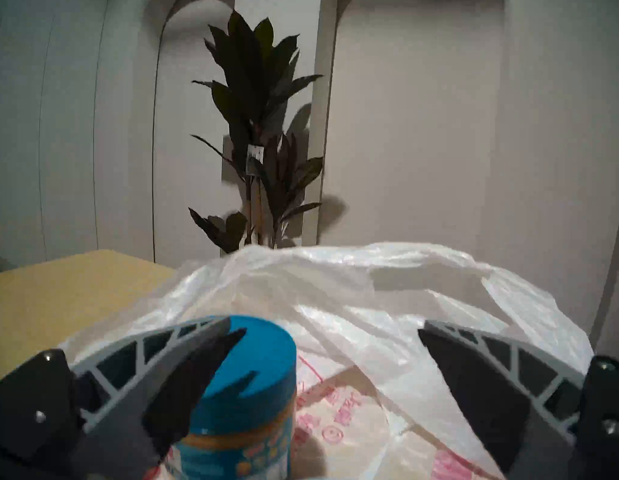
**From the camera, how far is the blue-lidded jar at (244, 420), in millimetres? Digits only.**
116

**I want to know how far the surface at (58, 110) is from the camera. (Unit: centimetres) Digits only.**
170

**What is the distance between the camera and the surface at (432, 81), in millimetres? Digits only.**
1234

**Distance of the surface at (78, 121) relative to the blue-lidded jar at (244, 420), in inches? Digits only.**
100

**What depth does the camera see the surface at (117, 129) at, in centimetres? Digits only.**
188

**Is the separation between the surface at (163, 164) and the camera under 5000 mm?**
yes

